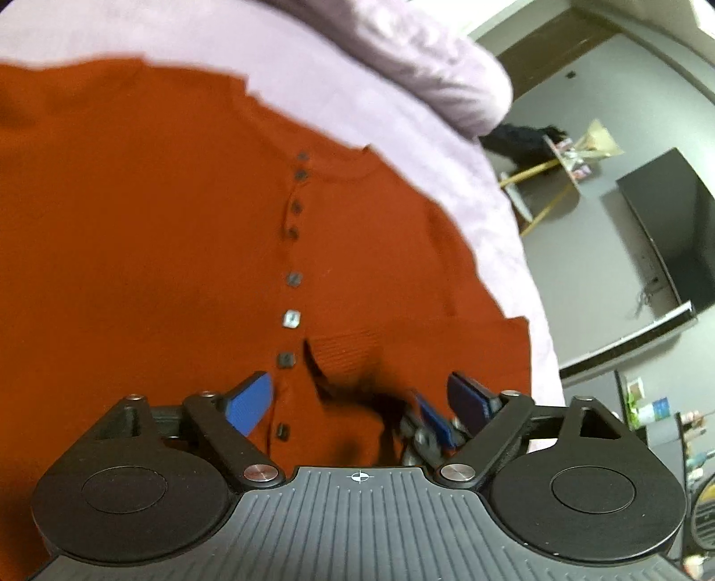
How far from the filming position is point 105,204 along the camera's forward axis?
0.15 m

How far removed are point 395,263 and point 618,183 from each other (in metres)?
2.07

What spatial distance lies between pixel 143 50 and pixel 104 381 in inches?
12.53

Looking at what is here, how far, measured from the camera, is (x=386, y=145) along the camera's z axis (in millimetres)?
430

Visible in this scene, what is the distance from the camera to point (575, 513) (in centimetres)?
4.2

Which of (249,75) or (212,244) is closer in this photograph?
(212,244)

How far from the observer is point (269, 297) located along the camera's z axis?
204 millimetres

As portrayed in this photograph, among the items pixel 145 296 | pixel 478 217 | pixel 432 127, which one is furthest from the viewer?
pixel 432 127

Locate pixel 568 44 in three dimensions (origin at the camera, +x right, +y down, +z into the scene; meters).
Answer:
(2.029, -2.424, 2.048)

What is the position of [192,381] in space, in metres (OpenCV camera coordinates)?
(-0.083, 0.043, 0.149)

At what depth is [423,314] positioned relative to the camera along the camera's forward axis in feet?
0.99

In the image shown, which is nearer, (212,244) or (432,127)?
(212,244)

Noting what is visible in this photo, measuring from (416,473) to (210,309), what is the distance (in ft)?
0.49

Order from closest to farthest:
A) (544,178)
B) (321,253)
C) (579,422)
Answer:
(579,422), (321,253), (544,178)

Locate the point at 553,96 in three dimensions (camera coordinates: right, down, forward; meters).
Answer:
(1.670, -1.710, 2.135)

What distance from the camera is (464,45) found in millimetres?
668

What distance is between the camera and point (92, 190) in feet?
0.48

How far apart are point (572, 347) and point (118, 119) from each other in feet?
6.81

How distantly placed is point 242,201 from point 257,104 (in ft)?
0.44

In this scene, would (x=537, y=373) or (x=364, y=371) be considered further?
(x=537, y=373)

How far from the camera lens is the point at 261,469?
0.06 meters

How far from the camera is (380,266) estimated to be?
0.29 metres

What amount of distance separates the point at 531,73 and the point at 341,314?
3463 millimetres
